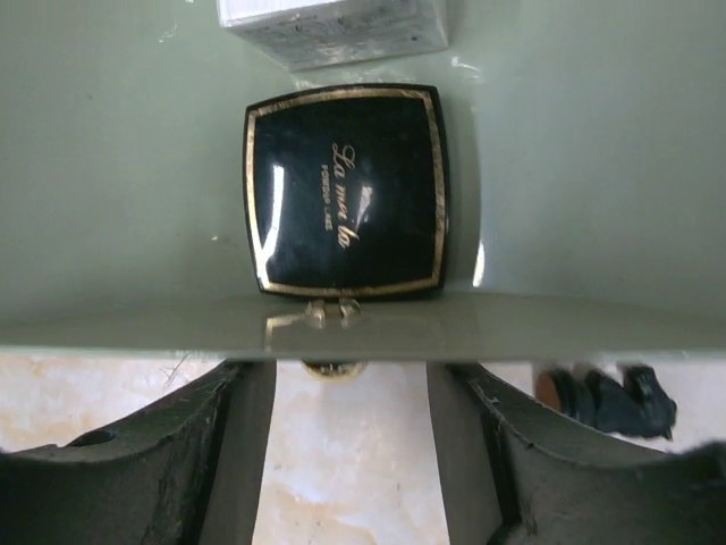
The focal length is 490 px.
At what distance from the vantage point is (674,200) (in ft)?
0.509

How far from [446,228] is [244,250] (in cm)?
7.9

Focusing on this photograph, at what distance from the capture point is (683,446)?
16.2cm

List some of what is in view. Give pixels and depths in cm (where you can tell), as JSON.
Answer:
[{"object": "black square compact", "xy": [345, 191], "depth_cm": 15.2}, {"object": "small white box", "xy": [337, 23], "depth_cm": 13.6}, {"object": "gold knob", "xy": [334, 368]}]

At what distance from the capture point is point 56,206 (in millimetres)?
149

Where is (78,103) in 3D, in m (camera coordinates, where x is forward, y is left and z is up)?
(0.155, 0.091, 0.054)

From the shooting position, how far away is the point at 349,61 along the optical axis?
0.175 m

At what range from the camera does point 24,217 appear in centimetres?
14.2

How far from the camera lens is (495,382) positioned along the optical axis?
0.344 ft

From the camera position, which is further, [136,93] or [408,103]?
[136,93]

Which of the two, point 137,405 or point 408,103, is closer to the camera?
point 408,103

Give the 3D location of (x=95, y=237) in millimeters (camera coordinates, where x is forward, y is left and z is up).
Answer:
(157, 86, 11)

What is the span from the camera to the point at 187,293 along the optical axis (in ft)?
0.571

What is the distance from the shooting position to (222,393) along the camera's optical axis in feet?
0.314

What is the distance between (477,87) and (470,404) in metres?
0.121

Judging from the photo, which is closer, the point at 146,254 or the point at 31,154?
the point at 31,154

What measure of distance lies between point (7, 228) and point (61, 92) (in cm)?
4.6
